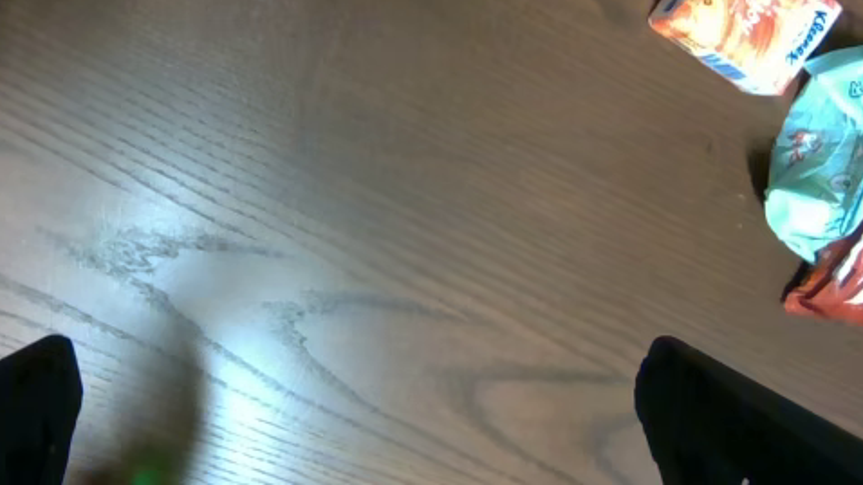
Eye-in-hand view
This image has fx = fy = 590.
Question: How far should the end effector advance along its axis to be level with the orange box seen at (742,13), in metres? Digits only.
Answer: 0.217

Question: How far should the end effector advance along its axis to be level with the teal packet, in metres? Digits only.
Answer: 0.207

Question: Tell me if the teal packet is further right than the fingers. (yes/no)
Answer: yes

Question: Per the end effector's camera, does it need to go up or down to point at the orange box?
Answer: up

